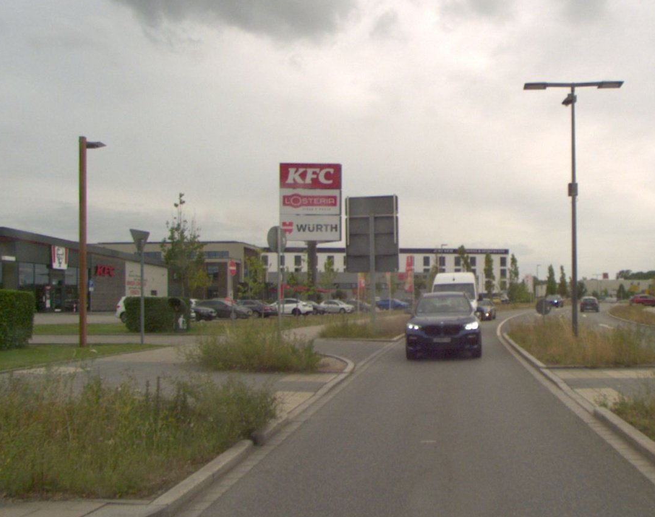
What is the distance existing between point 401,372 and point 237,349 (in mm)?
3428

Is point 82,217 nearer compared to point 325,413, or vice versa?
point 325,413

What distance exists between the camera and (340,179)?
3024 inches

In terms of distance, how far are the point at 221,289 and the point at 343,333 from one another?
61.6 m

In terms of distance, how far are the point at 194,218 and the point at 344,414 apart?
19.1 meters

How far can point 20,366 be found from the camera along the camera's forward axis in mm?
12967

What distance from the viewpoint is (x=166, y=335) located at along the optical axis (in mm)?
22728

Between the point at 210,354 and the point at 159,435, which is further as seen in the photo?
the point at 210,354

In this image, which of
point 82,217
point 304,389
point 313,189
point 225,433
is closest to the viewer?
point 225,433

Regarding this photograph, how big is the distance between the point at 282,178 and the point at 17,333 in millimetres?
63086

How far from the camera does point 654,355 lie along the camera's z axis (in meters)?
10.0

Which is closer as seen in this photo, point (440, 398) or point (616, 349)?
point (440, 398)

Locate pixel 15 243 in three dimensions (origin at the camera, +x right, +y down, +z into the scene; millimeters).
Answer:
(-22951, -890, 48580)

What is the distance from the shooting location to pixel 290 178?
77.8 meters

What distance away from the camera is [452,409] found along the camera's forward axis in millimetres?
7705

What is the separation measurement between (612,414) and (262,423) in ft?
14.6

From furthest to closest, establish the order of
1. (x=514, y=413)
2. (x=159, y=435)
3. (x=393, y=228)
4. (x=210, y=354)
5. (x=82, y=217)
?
1. (x=393, y=228)
2. (x=82, y=217)
3. (x=210, y=354)
4. (x=514, y=413)
5. (x=159, y=435)

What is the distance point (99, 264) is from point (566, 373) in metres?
54.1

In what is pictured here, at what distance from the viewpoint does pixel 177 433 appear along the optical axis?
633 cm

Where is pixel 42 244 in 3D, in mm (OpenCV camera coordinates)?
(-22210, -897, 51099)

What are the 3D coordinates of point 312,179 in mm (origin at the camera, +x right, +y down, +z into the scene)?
(-979, -10533, 77363)

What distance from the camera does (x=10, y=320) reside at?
615 inches

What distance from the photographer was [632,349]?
9902mm
